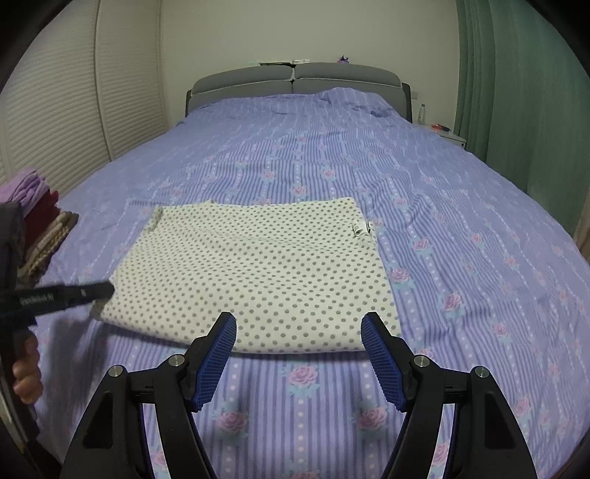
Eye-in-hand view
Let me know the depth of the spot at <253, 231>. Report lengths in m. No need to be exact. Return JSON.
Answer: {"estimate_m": 0.26}
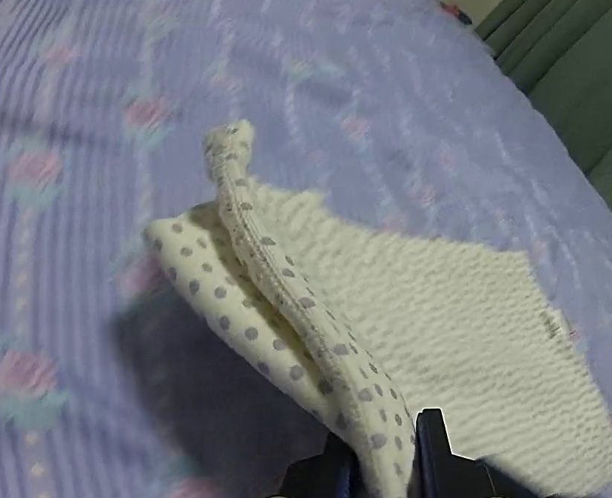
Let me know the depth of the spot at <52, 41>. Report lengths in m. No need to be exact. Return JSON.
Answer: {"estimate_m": 0.21}
